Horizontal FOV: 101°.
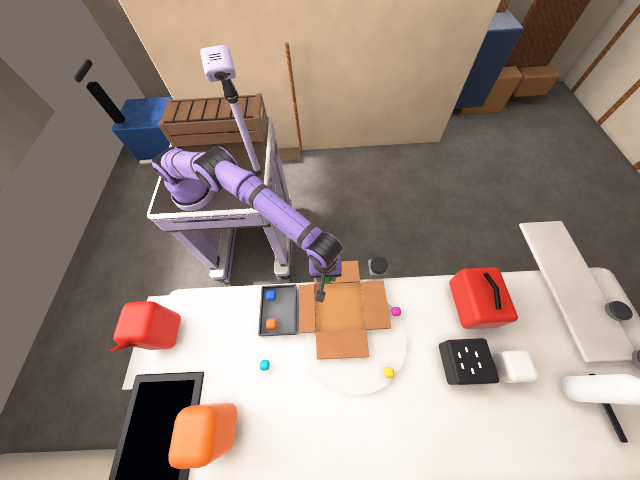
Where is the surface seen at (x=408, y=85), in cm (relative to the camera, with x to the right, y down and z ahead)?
(73.6, -128.4, 220.9)

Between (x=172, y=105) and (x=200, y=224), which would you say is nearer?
(x=200, y=224)

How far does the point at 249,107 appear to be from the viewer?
1393mm

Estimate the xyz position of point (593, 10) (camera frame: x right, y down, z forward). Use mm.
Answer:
(2613, -2193, 2539)

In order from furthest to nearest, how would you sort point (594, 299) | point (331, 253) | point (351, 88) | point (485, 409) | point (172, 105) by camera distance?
1. point (351, 88)
2. point (172, 105)
3. point (594, 299)
4. point (485, 409)
5. point (331, 253)

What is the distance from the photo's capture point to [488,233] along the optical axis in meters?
2.208

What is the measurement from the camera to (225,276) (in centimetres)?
195.8

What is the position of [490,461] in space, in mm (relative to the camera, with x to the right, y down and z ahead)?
(499, 648, 777)

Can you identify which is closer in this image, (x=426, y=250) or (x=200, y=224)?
(x=200, y=224)

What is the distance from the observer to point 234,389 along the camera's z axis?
89.5cm

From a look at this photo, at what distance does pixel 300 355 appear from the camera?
93.8 cm

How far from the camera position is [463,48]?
1.980 meters

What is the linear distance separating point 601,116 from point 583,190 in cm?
104.9

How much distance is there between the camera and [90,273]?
218.6 cm

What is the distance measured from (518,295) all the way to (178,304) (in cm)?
131.1

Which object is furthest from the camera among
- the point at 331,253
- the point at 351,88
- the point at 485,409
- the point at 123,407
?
the point at 351,88

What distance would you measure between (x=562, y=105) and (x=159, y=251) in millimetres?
4399

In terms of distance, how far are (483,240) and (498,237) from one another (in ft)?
0.428

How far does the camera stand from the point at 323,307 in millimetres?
1005

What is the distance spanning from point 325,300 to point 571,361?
2.795 feet

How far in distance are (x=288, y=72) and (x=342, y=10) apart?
55.2 centimetres

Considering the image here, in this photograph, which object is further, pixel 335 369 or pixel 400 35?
pixel 400 35

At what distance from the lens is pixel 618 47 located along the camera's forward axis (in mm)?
2545
